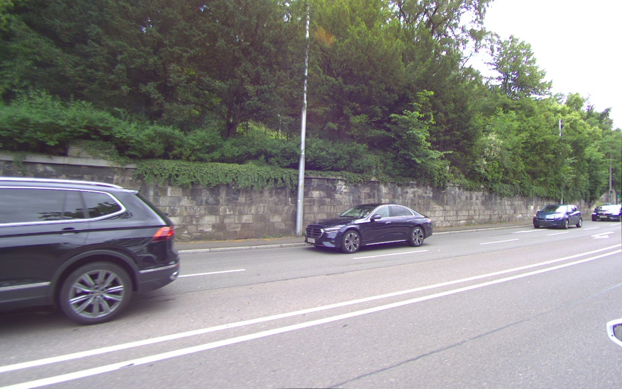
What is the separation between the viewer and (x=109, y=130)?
934 centimetres

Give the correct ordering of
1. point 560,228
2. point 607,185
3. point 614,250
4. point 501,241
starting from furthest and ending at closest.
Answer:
point 607,185 → point 560,228 → point 501,241 → point 614,250

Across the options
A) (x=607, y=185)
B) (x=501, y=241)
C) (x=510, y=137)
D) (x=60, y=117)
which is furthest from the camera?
(x=607, y=185)

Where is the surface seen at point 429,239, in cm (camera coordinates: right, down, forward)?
(430, 151, 1182)

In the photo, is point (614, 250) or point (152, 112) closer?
point (614, 250)

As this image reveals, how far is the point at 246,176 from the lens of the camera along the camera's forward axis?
11.6 m

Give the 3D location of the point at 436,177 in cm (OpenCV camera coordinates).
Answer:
(693, -104, 1791)

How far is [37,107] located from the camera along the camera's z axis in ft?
32.1

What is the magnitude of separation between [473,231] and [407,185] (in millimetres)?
3871

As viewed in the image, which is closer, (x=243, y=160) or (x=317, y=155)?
(x=243, y=160)

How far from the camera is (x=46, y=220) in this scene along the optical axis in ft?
11.8

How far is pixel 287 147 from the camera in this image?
487 inches

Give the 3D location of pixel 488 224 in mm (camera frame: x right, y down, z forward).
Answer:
(10546, 1589, 19175)

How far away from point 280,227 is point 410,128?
298 inches

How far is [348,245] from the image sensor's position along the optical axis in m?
9.84

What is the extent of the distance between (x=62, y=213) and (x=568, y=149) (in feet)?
124

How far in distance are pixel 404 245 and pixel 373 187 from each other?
495cm

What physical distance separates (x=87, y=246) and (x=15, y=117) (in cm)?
701

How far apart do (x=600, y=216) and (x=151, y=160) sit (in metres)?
35.3

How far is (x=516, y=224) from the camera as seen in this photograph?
2074cm

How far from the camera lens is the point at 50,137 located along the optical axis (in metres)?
8.79

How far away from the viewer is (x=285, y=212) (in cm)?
1263

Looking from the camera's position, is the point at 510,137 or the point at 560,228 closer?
the point at 560,228
